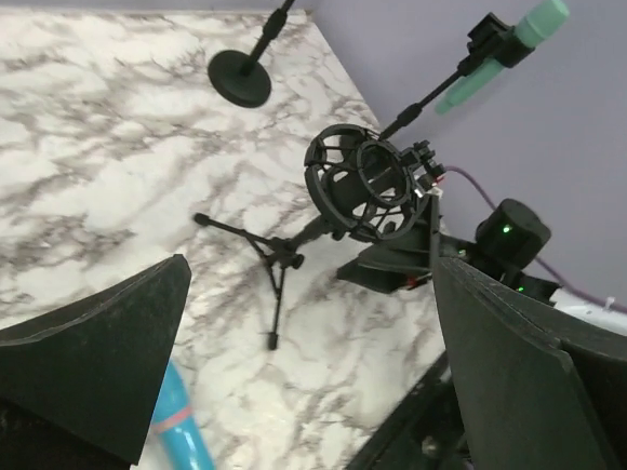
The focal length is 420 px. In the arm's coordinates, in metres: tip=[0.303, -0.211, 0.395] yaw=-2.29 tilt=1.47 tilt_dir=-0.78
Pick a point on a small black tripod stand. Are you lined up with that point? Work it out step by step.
Small black tripod stand: at (283, 254)
Going straight down, the gripper lands at: (117, 409)
Error right in the picture ≈ 0.141 m
Error up in the picture ≈ 0.187 m
Picture right, in the arm's axes = (cos(yaw), sin(yaw)) = (cos(-2.29), sin(-2.29)) = (-0.659, -0.752)
Picture up, in the arm's axes = (-sin(yaw), cos(yaw)) = (0.752, -0.659)
Move = error right × picture right + error up × picture up = 0.141 × (-0.659, -0.752) + 0.187 × (0.752, -0.659) = (0.048, -0.229) m
New position = tip + move = (0.303, -0.211) + (0.048, -0.229) = (0.351, -0.440) m
Distance to move = √(0.048² + (-0.229)²) = 0.234 m
Lined up (within 0.02 m)? 0.234 ≥ 0.02, so no
